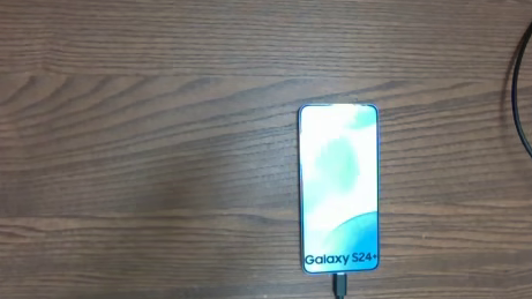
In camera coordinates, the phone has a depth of 14 inches.
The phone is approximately 3 inches in width.
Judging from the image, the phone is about 6 inches long.
